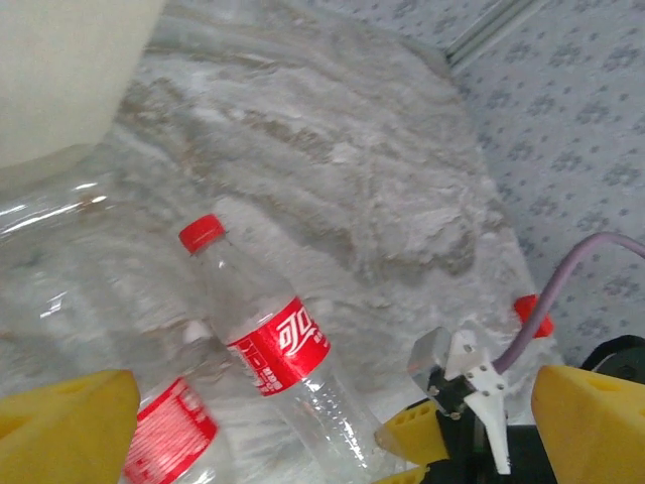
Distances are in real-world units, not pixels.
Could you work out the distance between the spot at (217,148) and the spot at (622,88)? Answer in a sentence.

The segment joining the spot at (217,148) and the spot at (622,88) has a length of 25.3 in.

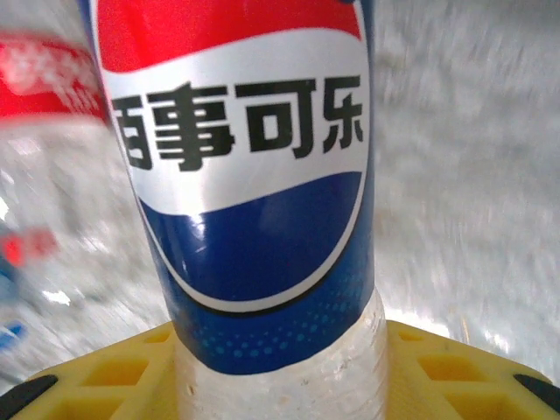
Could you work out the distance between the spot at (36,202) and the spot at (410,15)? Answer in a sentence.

The segment joining the spot at (36,202) and the spot at (410,15) has a length of 11.8 in.

